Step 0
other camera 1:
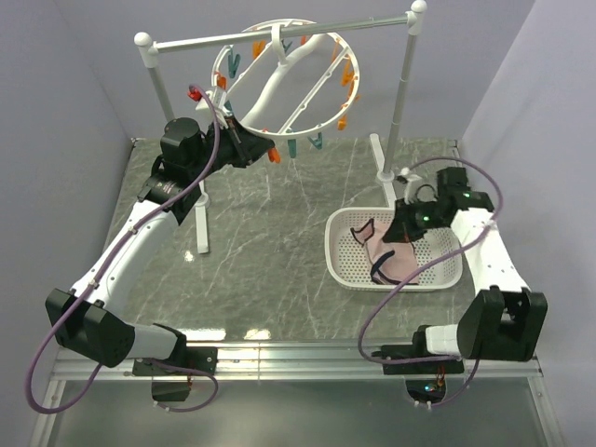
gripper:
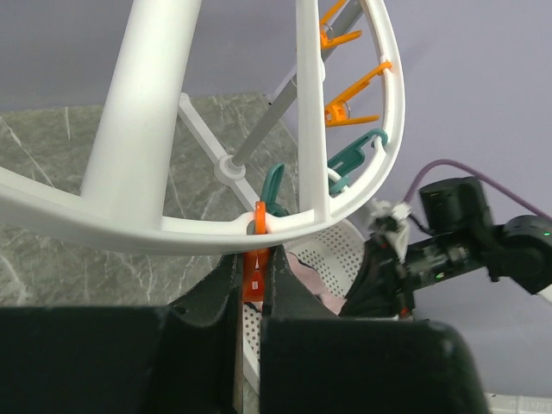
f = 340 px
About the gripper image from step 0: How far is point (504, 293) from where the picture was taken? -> 69.5 cm
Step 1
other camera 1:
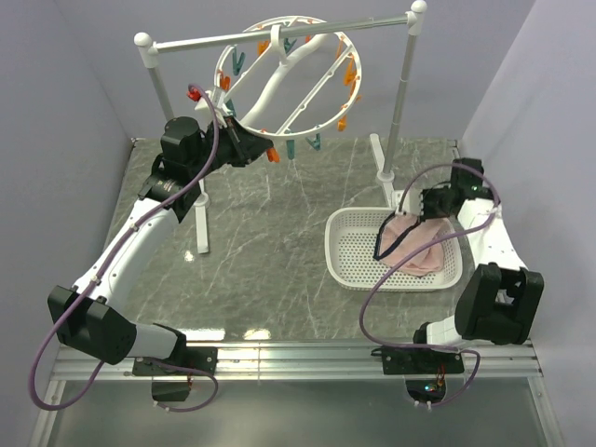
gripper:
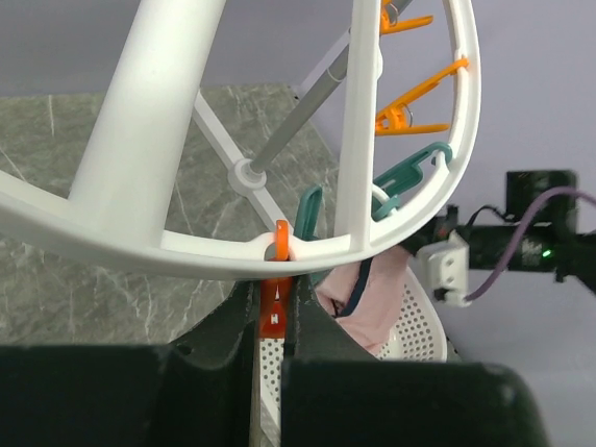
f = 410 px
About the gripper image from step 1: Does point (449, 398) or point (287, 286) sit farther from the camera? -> point (287, 286)
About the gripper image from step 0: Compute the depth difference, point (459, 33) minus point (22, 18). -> 21.7 cm
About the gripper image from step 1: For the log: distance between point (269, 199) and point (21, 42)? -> 37.2 cm
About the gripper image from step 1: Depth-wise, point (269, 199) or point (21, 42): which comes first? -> point (21, 42)
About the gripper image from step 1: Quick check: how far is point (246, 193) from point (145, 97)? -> 53.1 cm
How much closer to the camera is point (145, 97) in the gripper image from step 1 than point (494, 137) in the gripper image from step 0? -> 50.8 cm
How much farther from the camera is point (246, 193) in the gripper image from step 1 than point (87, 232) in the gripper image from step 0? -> 55.7 cm
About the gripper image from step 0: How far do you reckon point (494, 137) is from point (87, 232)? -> 72.1 cm
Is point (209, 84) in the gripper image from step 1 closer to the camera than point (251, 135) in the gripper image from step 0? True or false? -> false
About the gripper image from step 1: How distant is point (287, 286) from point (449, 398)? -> 9.4 cm
